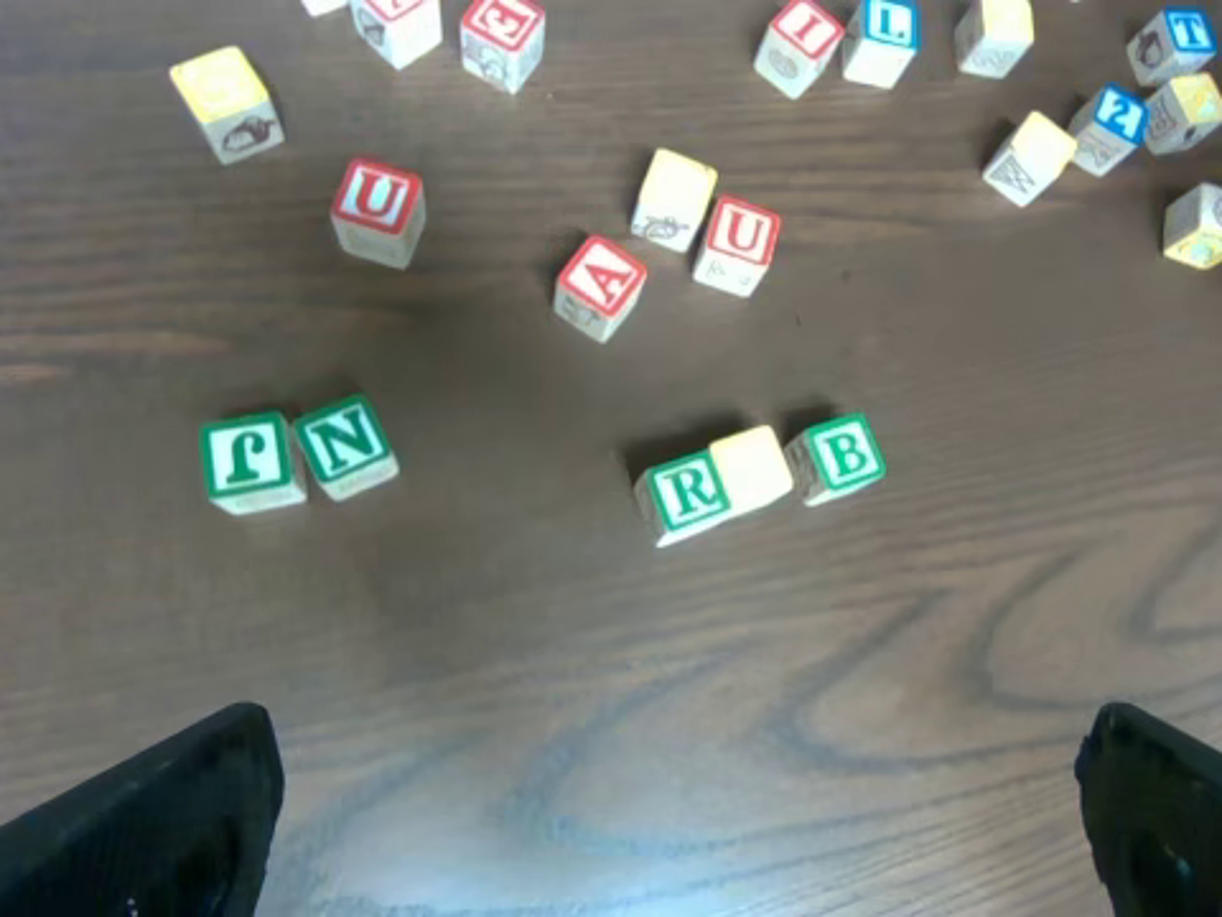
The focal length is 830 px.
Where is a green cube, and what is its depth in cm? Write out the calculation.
Position in the image: (342, 434)
Opposite edges: (309, 465), (383, 431)
Size in the image = √((383 − 309)² + (465 − 431)²) = 81 px
Actual size ≈ 3.0 cm
Distance = focal length × actual size / size in the image = 830 × 3.0 / 81 = 30.7 cm
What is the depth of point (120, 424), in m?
0.33
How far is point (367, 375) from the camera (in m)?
0.36
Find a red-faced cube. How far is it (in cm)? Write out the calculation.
Position in the image: (380, 192)
Opposite edges: (364, 258), (394, 169)
Size in the image = √((394 − 364)² + (258 − 169)²) = 94 px
Actual size ≈ 4.0 cm
Distance = focal length × actual size / size in the image = 830 × 4.0 / 94 = 35.3 cm
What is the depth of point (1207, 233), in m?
0.44
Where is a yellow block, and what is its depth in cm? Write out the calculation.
Position in the image: (217, 80)
Opposite edges: (186, 101), (250, 69)
Size in the image = √((250 − 186)² + (101 − 69)²) = 72 px
Actual size ≈ 2.9 cm
Distance = focal length × actual size / size in the image = 830 × 2.9 / 72 = 33.4 cm
